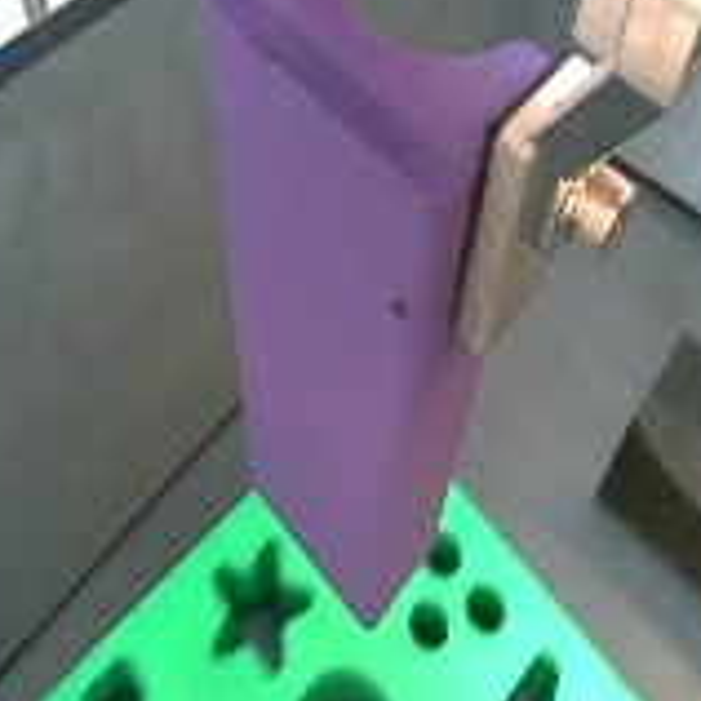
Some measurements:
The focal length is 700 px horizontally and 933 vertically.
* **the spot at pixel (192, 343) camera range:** 46 cm.
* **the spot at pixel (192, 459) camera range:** 47 cm.
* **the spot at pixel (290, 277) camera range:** 16 cm.
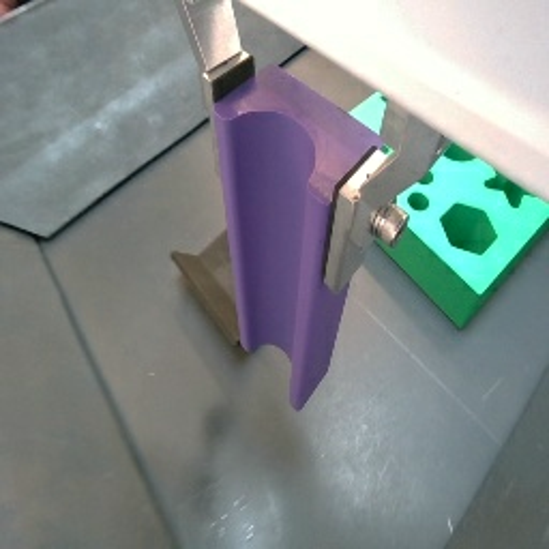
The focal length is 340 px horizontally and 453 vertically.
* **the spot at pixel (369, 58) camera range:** 7 cm.
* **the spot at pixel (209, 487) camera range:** 30 cm.
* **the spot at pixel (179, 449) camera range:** 32 cm.
